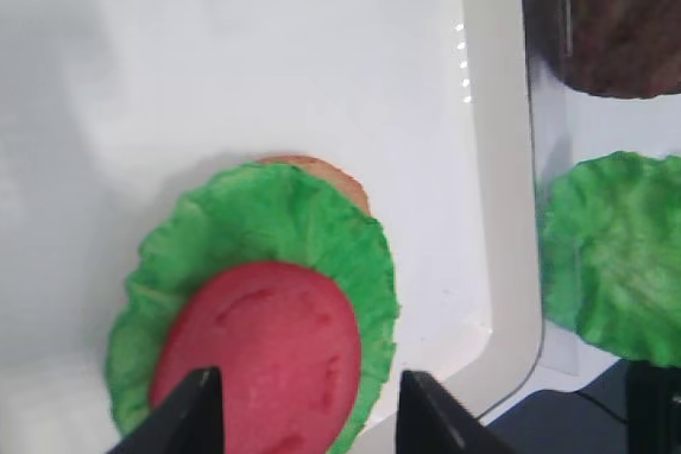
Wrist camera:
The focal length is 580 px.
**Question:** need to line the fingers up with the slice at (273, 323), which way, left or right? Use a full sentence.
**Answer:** Relative to my fingers, the slice at (273, 323) is on my left.

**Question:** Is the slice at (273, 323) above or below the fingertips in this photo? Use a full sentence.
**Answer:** In the photo, the slice at (273, 323) is above the fingertips.

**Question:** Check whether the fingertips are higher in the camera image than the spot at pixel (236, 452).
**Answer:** Yes.

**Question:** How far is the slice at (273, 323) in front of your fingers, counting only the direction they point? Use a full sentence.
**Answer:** Moving straight along its axis, the tool tip reaches the level of the slice at (273, 323) after 57mm.

